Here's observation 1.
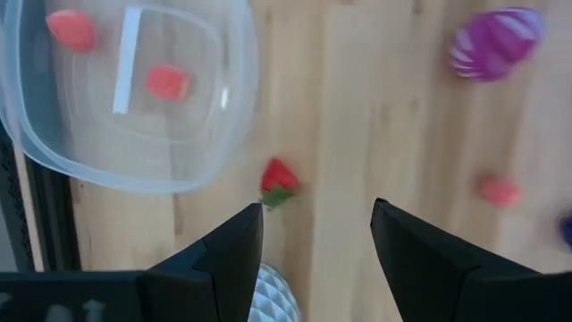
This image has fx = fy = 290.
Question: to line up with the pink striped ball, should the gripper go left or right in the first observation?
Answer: right

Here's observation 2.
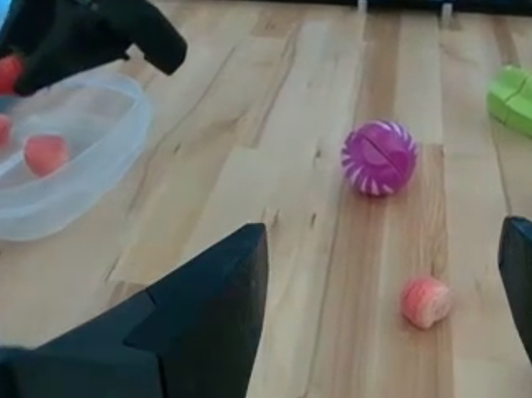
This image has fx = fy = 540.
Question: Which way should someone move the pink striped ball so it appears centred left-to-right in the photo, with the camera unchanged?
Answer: left

